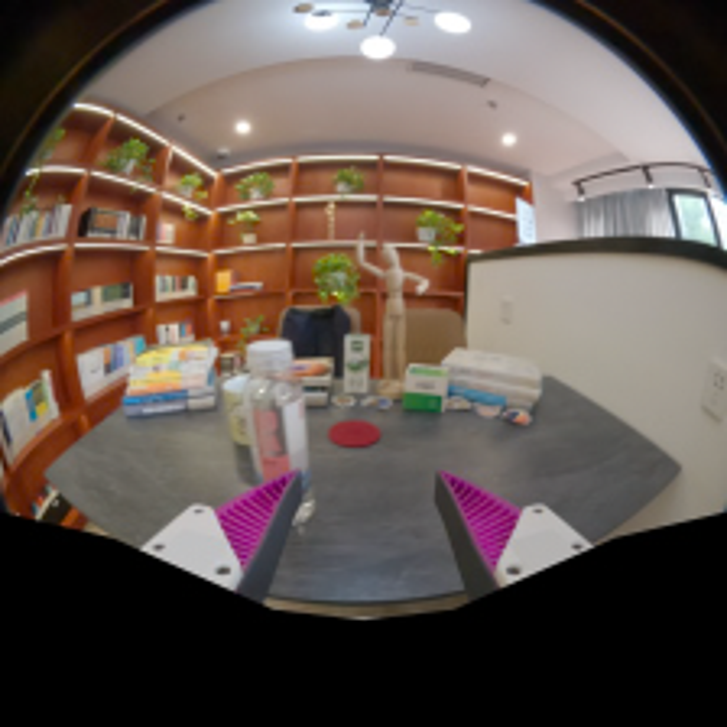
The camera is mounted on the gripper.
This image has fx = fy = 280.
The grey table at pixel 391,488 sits 33cm from the camera.
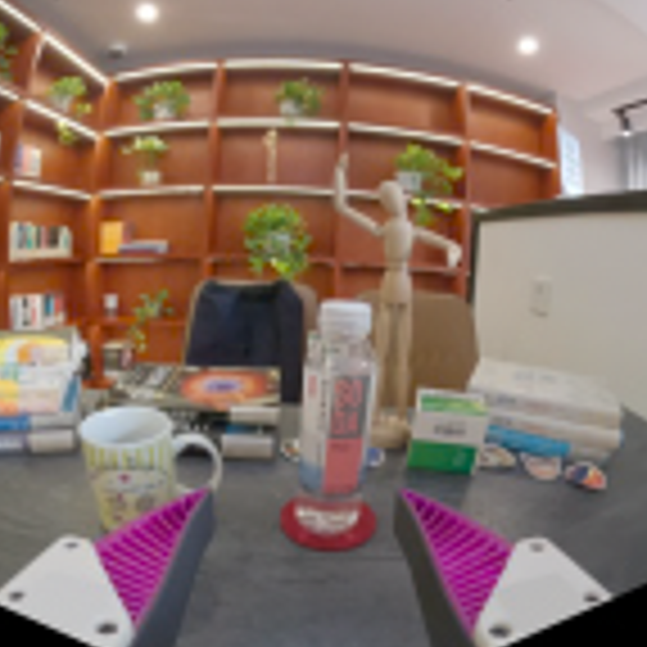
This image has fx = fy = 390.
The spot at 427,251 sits 263cm from the camera.
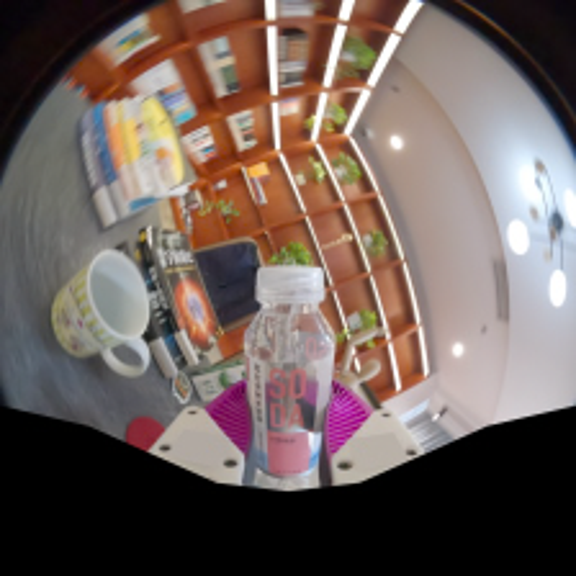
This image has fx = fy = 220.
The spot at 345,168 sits 217cm from the camera.
